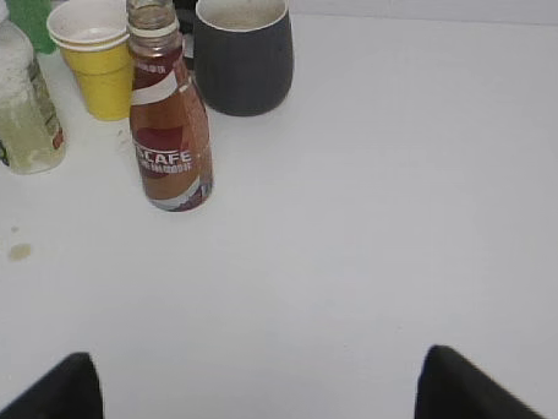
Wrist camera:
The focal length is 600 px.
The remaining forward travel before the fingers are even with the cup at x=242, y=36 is 41.1 cm.
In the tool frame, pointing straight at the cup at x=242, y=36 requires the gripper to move up.
